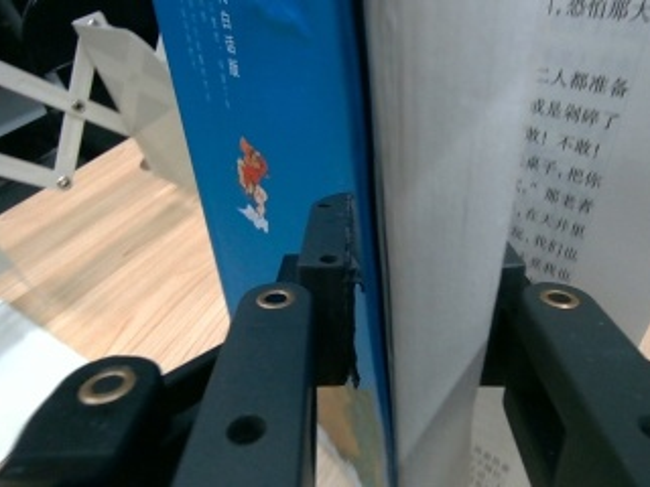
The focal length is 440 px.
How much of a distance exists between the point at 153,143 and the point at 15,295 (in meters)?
0.16

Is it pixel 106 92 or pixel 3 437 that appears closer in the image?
pixel 3 437

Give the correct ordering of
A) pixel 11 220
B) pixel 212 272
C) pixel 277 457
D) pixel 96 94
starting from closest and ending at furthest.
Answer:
pixel 277 457 < pixel 212 272 < pixel 96 94 < pixel 11 220

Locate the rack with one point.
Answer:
(15, 153)

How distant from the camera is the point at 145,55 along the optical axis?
31.7 cm

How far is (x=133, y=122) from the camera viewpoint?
0.37 metres

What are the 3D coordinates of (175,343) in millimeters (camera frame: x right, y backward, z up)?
(-93, -286, -63)

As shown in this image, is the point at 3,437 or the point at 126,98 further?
the point at 126,98

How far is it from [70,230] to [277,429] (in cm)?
42.3

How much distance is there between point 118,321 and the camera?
31.2 cm

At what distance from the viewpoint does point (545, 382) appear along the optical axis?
0.06 meters

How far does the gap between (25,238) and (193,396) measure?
42.0cm

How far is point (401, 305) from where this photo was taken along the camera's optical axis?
0.228 ft

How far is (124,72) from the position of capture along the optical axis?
1.108ft

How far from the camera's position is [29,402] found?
10.79 inches

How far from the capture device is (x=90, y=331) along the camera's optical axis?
0.31 m

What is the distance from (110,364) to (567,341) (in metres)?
0.07

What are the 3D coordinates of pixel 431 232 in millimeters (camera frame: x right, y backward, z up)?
(15, -62, 2)
